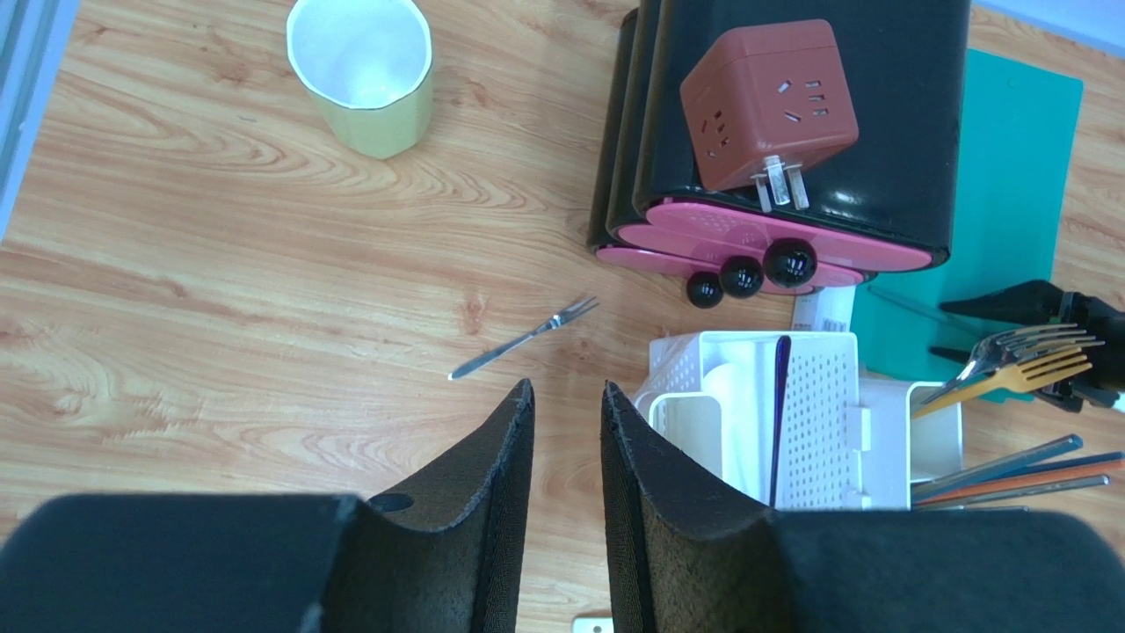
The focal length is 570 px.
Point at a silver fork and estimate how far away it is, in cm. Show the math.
Position in the image: (584, 306)
Edges: (449, 375), (592, 302)
Size in the image = √((592 − 449)² + (375 − 302)²) = 161 px
Physical size ≈ 12.8 cm
Distance = focal length × physical size ÷ size in the image = 570 × 12.8 ÷ 161 = 45.3 cm
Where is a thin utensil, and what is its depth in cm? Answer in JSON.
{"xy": [1064, 445], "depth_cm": 30.7}
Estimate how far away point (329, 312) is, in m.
0.43
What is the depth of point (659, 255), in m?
0.42
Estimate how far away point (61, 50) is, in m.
0.41
